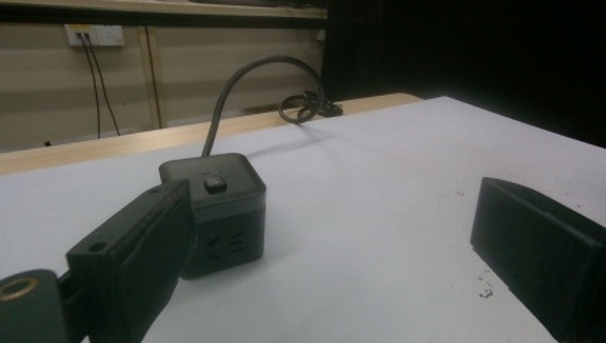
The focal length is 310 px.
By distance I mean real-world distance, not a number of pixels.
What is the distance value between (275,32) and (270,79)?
23.8 centimetres

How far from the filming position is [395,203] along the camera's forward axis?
0.968 ft

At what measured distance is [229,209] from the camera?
18.5cm

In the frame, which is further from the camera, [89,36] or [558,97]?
[89,36]

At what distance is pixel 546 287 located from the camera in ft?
0.21

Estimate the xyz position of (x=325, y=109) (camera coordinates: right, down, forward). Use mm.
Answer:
(35, -101, 503)

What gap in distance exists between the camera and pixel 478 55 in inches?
36.77

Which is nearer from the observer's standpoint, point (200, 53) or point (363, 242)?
point (363, 242)

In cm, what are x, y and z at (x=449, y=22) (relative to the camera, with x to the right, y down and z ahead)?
(48.4, -49.6, 102.0)

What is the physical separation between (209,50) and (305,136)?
1.21 meters

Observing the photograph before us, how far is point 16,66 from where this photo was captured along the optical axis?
1.03m

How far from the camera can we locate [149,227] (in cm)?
6.6

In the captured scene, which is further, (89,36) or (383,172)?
(89,36)

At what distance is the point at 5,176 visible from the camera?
275mm

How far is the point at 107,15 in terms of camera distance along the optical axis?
889 millimetres

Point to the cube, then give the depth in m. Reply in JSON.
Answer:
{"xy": [215, 210], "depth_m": 0.181}

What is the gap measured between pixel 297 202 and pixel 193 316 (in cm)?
13.3

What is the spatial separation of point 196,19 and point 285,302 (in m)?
1.06
